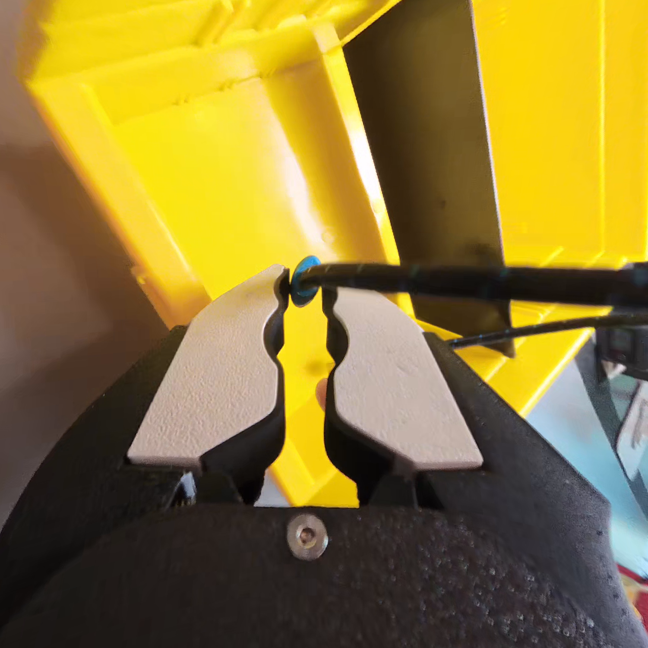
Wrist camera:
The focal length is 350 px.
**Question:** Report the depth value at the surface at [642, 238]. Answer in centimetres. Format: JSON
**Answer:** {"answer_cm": 24.7}

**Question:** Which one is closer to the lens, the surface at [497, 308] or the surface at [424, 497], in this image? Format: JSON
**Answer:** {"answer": "surface at [424, 497]"}

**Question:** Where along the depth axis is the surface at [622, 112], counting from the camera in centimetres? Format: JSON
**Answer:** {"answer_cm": 21.5}

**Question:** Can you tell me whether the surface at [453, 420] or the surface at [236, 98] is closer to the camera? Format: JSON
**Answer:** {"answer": "surface at [453, 420]"}

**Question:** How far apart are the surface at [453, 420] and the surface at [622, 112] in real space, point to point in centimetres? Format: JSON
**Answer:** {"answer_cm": 26.1}

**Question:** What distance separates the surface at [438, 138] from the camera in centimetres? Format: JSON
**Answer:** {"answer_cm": 16.8}

